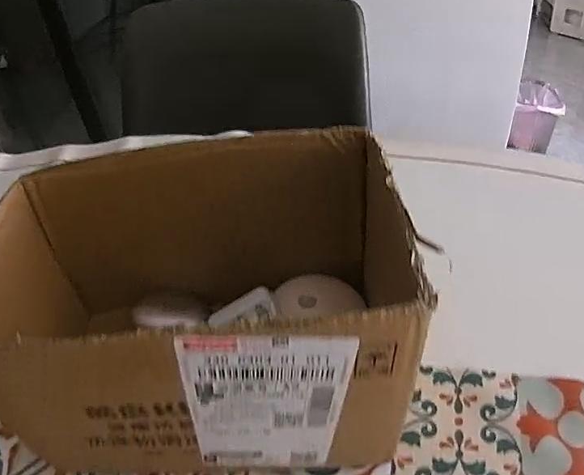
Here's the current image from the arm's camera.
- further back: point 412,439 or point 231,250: Point 231,250.
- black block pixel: Not in view.
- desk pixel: 536,219
